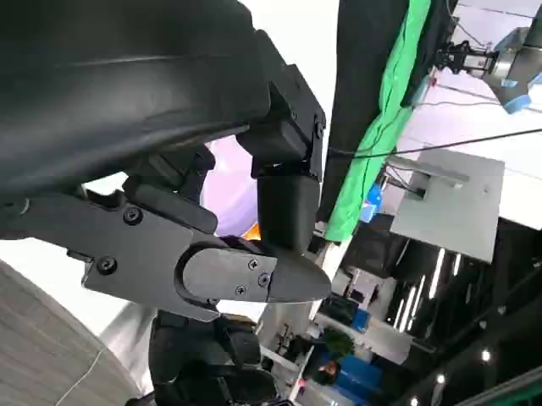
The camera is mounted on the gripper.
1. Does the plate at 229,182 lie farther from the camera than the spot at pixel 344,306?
No.
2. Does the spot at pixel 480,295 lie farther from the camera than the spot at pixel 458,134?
Yes.
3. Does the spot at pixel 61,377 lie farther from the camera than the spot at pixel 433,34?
Yes.
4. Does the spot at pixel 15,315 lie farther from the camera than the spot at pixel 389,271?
No.
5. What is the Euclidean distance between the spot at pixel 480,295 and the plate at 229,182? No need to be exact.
449 cm.
